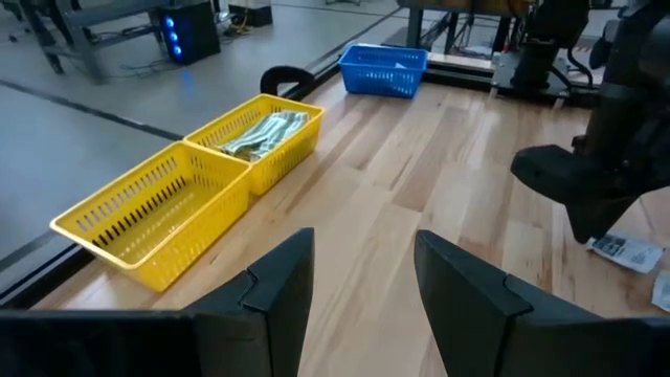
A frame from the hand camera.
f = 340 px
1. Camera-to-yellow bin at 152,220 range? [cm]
37.3
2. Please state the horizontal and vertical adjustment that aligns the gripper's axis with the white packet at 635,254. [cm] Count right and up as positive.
28.5, -11.6
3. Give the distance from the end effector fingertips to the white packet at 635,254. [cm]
36.4
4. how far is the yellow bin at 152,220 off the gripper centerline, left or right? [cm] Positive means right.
-21.5
